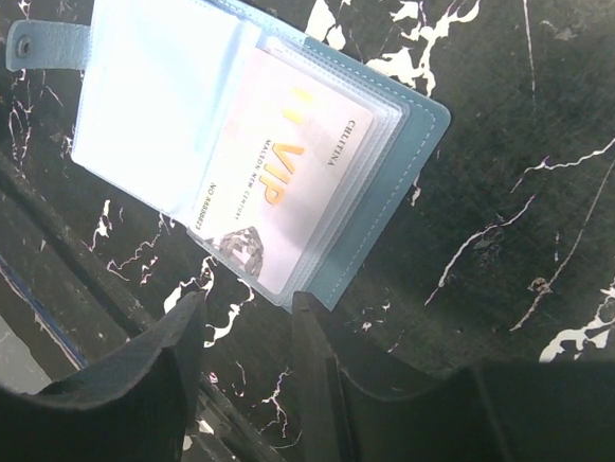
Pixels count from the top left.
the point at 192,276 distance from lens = 237 millimetres
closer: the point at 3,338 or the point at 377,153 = the point at 377,153
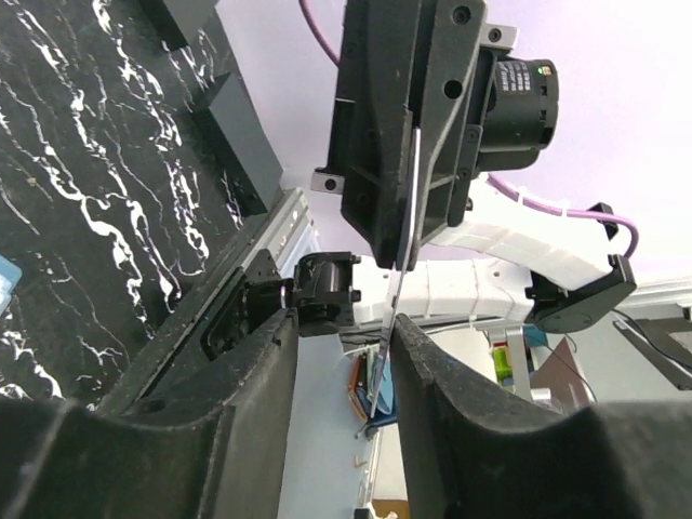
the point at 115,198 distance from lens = 411 millimetres
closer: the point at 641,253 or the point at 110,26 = the point at 110,26
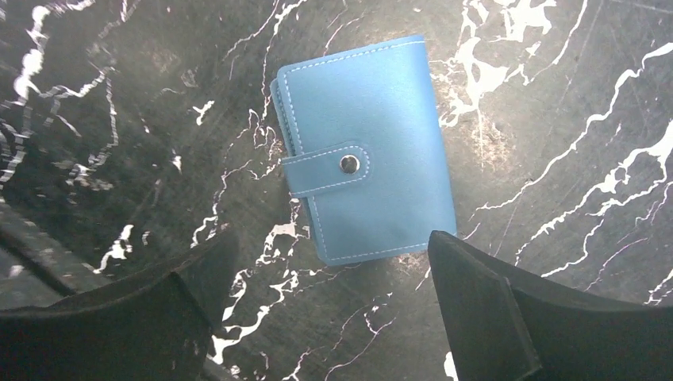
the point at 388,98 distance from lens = 164 millimetres
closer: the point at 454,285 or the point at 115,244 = the point at 454,285
